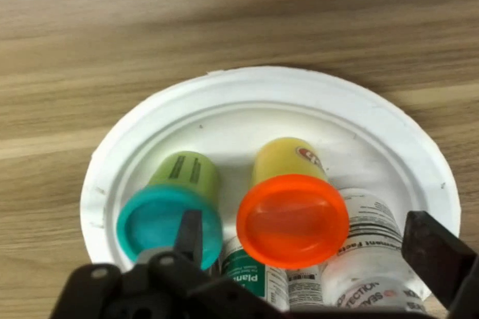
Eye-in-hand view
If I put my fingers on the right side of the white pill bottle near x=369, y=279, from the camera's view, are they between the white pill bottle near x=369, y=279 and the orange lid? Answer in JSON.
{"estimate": "no"}
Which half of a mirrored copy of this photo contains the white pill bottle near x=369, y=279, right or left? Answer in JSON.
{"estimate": "left"}
